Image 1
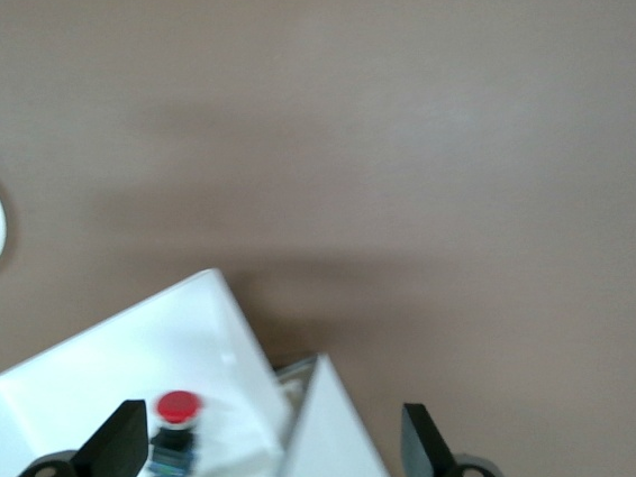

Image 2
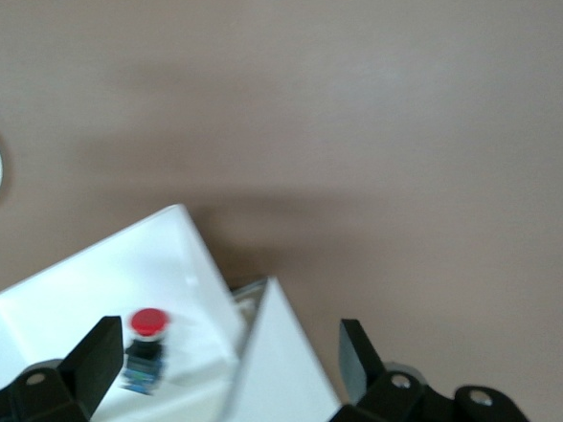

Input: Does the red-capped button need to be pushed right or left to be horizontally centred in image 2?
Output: Right
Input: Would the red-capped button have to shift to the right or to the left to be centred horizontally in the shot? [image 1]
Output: Right
